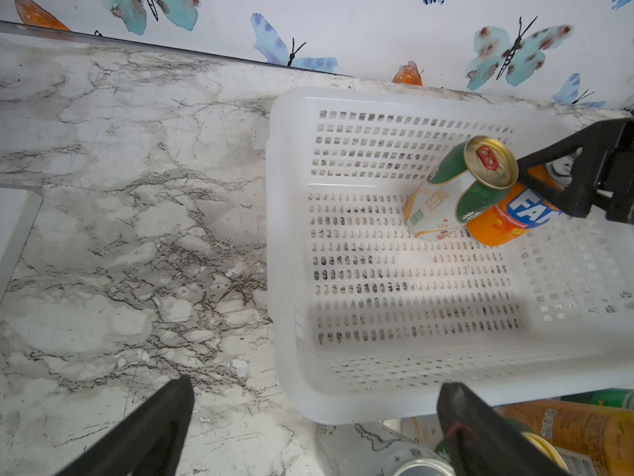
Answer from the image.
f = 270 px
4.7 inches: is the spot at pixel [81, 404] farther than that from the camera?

Yes.

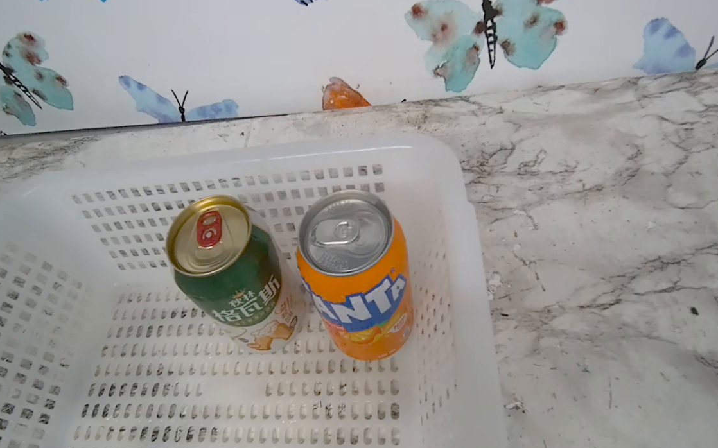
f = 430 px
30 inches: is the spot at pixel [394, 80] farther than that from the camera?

No.

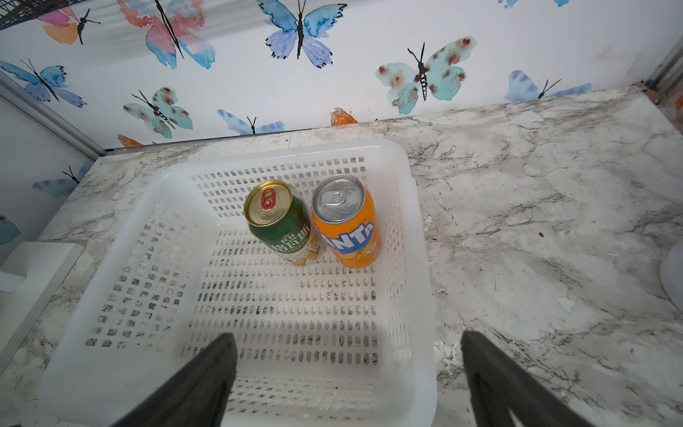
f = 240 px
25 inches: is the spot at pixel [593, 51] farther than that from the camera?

No.

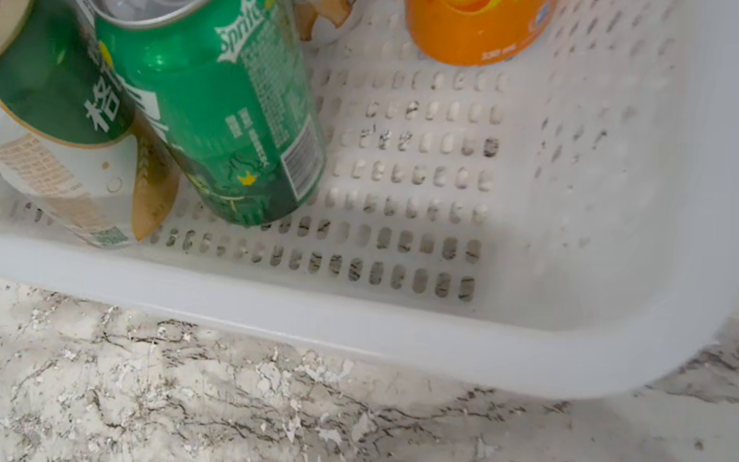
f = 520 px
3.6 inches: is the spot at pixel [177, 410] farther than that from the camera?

Yes.

